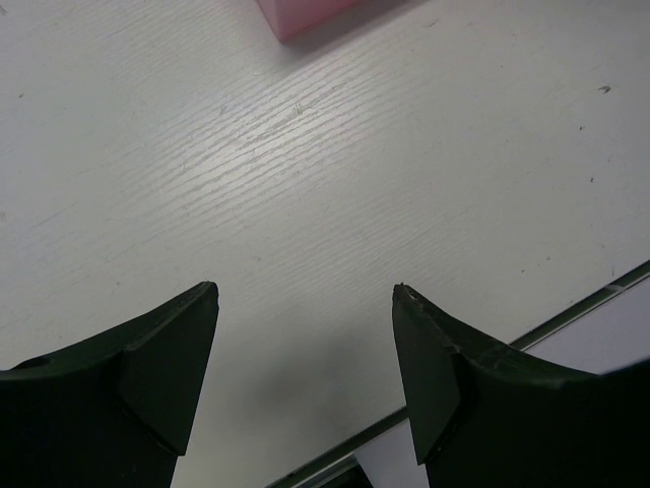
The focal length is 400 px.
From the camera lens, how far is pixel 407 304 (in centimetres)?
12.1

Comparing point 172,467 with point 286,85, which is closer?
point 172,467

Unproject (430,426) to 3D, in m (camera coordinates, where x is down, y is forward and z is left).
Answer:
(0.044, 0.097, -0.028)

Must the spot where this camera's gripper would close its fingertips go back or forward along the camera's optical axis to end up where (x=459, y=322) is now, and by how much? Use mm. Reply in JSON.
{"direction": "back", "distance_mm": 49}

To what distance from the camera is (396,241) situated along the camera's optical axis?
0.26 metres

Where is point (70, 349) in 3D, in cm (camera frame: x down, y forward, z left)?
(2.2, 8.6, 5.4)

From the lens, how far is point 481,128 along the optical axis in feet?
0.84

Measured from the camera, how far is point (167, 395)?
10.3 cm

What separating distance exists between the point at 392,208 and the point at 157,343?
0.19 meters

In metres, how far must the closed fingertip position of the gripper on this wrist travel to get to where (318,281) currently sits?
0.11

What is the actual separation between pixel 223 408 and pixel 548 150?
0.27 m

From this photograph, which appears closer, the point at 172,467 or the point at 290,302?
the point at 172,467

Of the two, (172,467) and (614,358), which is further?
(614,358)

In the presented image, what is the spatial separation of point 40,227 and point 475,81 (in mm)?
291

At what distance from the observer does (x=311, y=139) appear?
0.25 meters

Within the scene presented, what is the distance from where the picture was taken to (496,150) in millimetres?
258

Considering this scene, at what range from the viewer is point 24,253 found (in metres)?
0.25

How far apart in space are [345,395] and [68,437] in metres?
0.22

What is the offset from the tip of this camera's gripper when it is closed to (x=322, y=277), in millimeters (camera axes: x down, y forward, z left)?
(2, 107, -9)

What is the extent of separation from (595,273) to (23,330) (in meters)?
0.37

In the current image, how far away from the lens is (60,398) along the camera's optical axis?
0.200ft

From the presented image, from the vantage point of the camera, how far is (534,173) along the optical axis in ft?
0.85

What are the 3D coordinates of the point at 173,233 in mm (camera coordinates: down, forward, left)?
(-9, 250, 91)

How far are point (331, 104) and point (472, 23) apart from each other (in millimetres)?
105

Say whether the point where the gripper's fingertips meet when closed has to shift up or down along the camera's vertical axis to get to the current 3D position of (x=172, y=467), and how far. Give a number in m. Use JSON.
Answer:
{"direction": "down", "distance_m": 0.043}
